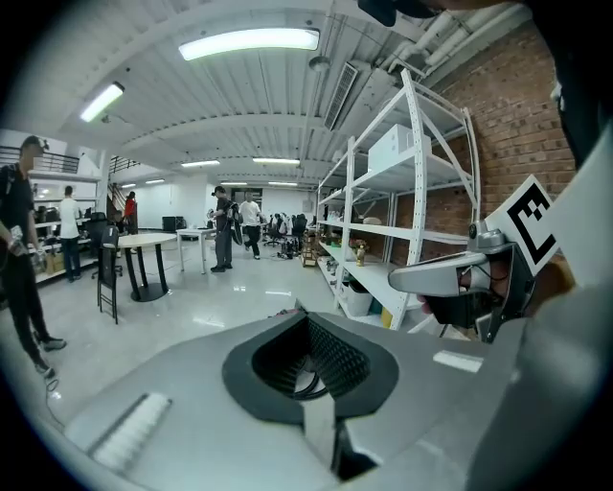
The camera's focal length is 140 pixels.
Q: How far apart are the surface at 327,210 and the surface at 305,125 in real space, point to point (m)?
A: 2.15 m
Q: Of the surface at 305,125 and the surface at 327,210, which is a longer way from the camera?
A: the surface at 327,210
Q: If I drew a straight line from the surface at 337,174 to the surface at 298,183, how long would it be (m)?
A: 3.53 m
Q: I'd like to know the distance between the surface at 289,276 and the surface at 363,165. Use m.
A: 2.14 m
